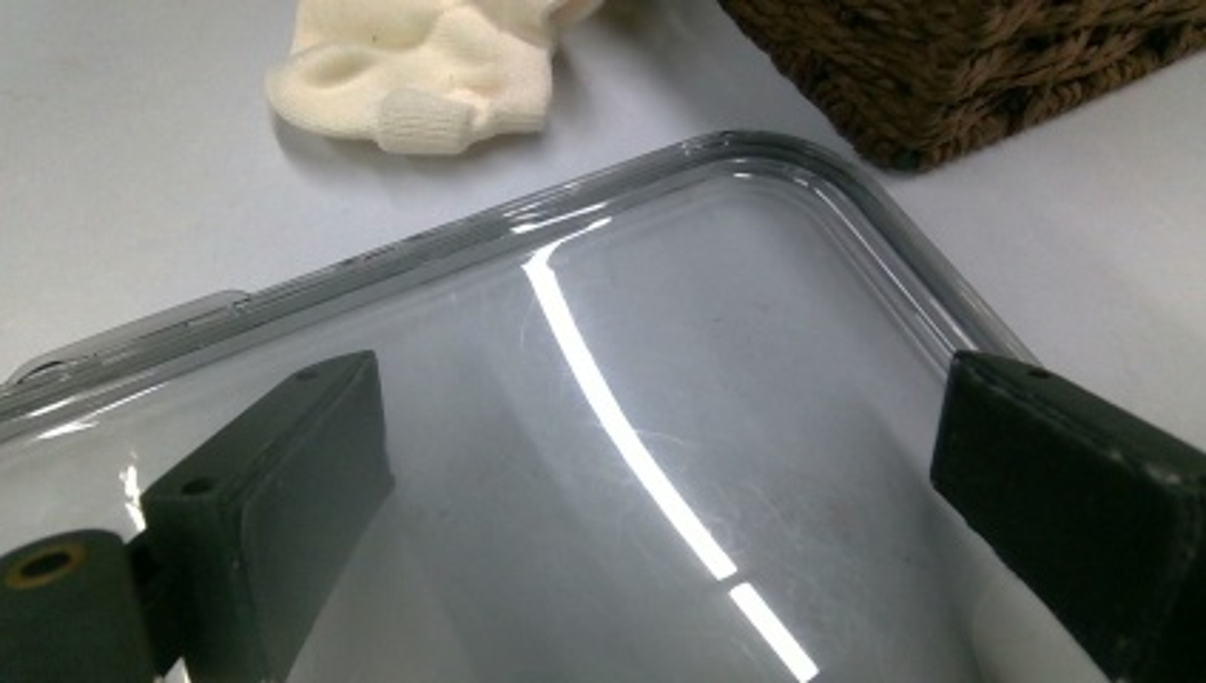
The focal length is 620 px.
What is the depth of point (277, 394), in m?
0.073
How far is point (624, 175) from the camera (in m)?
0.137
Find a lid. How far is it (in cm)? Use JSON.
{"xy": [684, 328], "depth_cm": 11.9}
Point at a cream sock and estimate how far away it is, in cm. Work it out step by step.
Position in the image: (411, 72)
Opposite edges: (268, 78), (550, 78)
Apparent span = 550 - 268 = 282 px
True span: about 6.4 cm
Depth = focal length * true span / apparent span = 620 * 6.4 / 282 = 14.1 cm
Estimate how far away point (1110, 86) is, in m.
0.142
